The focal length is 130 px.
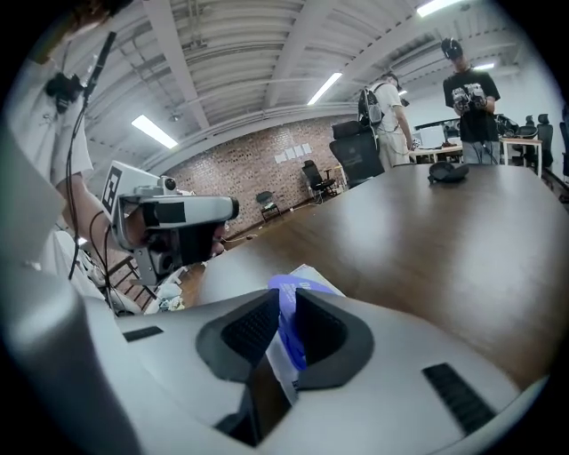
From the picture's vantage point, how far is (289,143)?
11.219 ft

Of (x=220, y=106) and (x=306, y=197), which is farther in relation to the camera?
(x=306, y=197)

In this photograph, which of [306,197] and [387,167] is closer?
[387,167]

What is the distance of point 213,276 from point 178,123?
347.0cm

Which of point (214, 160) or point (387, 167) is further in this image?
point (214, 160)

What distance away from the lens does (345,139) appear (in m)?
1.090

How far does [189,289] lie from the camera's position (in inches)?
74.77

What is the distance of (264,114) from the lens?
8.809ft

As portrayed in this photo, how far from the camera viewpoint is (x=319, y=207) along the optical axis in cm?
53.7

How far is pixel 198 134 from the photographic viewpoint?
2288 millimetres

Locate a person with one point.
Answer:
(469, 93)

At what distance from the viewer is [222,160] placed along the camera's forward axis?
299.3cm

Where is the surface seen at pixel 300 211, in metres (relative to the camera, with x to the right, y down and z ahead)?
(0.368, -0.321, 3.460)

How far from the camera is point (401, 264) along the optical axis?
6.12 inches

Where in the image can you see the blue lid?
(286, 315)

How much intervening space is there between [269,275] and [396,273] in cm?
22.0

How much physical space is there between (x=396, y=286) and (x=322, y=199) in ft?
11.219

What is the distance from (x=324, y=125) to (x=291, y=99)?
131.3 centimetres

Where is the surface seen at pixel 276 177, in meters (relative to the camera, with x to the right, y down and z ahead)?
(-0.269, -1.252, 3.513)
